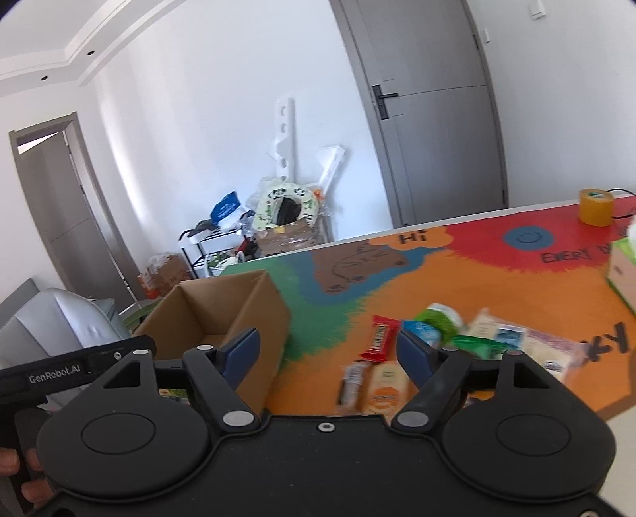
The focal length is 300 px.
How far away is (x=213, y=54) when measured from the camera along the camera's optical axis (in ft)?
5.164

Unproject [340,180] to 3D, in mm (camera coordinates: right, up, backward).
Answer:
(83, 541, -1913)

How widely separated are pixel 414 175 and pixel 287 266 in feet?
4.943

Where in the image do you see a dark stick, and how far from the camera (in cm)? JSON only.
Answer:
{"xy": [352, 382], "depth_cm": 26.8}

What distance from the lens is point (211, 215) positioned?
2021mm

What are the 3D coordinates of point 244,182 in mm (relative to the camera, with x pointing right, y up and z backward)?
(-597, 574, -2023)

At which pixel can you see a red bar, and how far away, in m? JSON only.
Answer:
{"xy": [378, 338], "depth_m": 0.311}

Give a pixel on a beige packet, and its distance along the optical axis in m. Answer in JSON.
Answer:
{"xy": [388, 388], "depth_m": 0.243}

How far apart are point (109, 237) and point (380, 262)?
2.774m

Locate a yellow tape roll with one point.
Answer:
(594, 207)

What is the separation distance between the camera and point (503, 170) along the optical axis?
5.450 feet

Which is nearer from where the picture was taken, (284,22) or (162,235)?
(284,22)

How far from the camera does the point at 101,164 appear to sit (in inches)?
80.17

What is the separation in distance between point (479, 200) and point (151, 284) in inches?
110.15

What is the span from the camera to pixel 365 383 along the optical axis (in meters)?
0.269

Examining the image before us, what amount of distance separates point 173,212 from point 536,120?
262.1 cm

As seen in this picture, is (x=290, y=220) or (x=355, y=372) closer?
(x=355, y=372)

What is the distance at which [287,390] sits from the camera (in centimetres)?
30.5

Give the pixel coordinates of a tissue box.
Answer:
(624, 271)

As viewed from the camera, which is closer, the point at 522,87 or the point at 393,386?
the point at 393,386

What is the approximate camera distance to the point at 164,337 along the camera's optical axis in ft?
1.116

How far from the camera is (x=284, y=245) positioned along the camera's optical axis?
1.849 m
